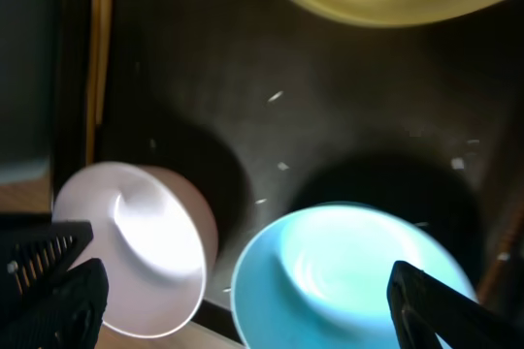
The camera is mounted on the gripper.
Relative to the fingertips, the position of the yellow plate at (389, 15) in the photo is higher.
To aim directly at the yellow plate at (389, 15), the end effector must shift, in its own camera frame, up.
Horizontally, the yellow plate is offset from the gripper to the right.
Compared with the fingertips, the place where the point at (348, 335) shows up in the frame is lower.
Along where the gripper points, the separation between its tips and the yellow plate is 4.3 inches.
